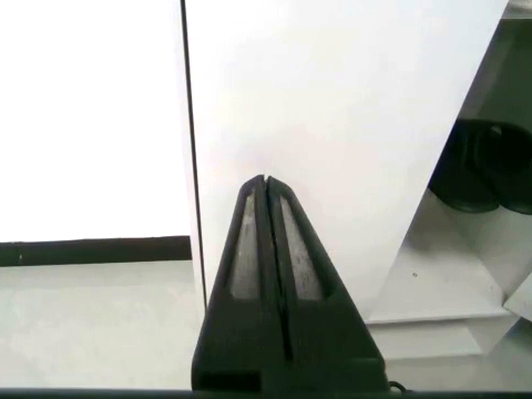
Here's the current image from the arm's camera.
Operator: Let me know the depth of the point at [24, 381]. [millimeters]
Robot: 562 millimetres
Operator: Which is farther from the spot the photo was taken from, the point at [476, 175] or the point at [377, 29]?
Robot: The point at [476, 175]
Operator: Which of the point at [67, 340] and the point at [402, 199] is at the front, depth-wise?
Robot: The point at [402, 199]
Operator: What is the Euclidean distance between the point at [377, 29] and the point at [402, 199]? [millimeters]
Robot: 181 millimetres
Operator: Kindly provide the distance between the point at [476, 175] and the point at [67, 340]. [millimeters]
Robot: 705 millimetres
